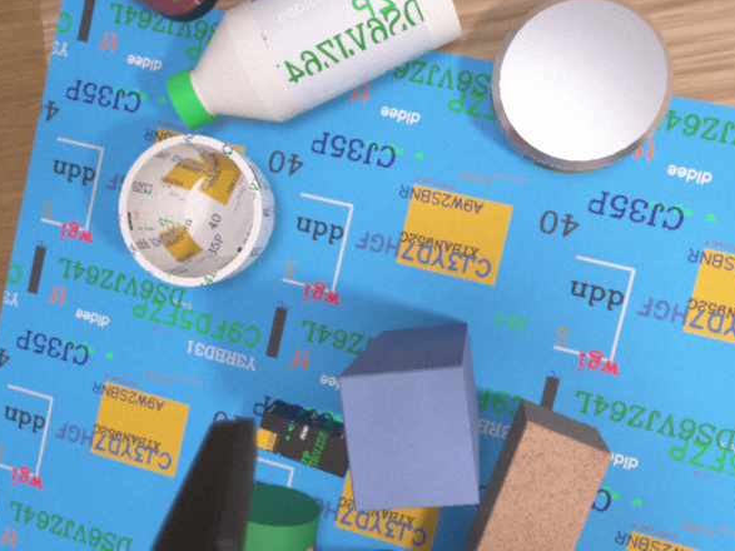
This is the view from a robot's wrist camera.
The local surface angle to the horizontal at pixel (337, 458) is 0°.
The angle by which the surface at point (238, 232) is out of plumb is 90°.
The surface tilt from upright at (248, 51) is 86°.
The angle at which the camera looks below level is 81°.
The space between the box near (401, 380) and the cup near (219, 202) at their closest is 7.3cm.
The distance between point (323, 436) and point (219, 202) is 14.2cm.
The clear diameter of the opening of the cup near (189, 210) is 6.7cm.
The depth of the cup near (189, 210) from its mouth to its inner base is 5.2cm.
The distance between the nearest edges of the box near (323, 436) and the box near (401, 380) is 1.8cm.
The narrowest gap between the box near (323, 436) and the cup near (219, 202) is 7.4cm.
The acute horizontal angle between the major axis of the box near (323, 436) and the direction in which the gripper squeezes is 17°.
